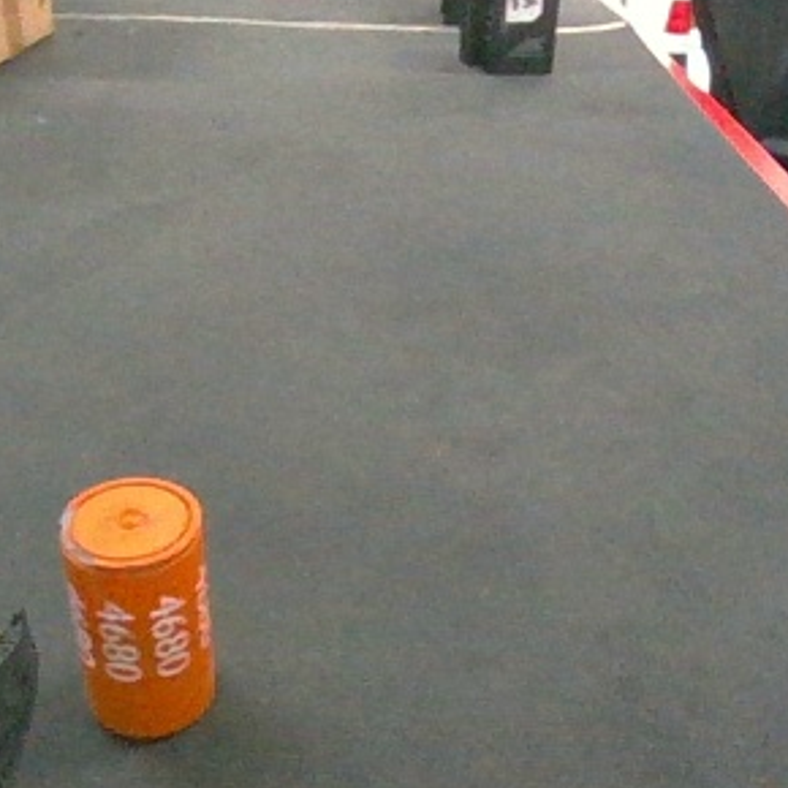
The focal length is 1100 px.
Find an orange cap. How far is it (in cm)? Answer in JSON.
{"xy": [134, 610], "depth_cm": 34.2}
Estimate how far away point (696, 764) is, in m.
0.375
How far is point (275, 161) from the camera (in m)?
0.944
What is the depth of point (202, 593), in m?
0.361
